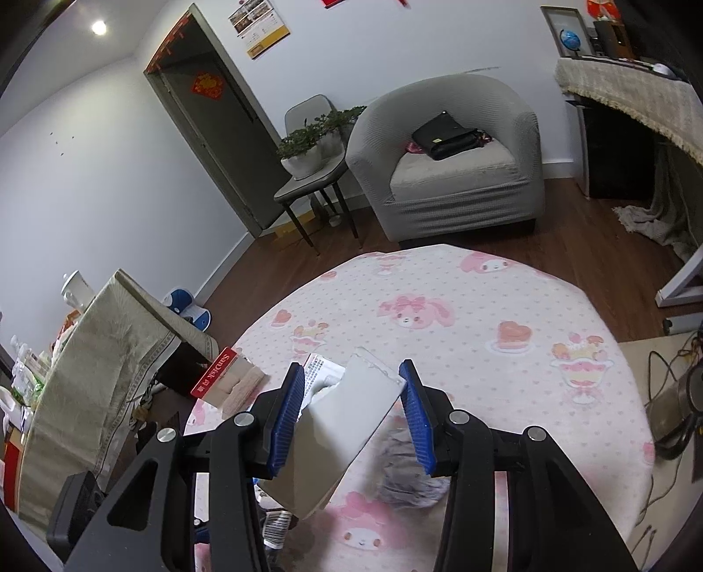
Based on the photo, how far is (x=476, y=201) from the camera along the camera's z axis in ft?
2.750

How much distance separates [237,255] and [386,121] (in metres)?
1.741

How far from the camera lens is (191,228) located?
1872 millimetres

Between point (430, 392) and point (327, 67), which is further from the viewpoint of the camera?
point (327, 67)

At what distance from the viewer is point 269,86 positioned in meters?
1.253

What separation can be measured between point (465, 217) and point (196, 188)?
2069mm

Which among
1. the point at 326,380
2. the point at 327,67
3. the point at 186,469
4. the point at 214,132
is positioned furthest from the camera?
the point at 214,132

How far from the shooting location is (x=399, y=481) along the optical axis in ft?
0.520

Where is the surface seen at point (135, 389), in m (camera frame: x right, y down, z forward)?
(-0.613, 0.263, 0.552)

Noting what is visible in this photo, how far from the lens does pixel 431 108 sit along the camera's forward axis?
1.018 meters

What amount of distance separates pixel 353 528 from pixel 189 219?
7.525 ft

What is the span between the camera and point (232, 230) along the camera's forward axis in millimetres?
2217

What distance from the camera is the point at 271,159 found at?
2438 mm

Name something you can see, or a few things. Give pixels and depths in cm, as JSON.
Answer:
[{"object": "grey armchair", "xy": [453, 176], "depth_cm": 81.6}, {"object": "white cardboard box", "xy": [343, 423], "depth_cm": 9.4}, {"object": "pink patterned cloth", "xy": [483, 352], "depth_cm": 20.0}]

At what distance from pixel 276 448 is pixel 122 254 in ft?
6.869

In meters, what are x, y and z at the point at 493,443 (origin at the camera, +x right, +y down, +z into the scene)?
(0.042, 0.043, 0.063)

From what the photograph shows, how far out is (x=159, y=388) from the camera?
138.7 centimetres
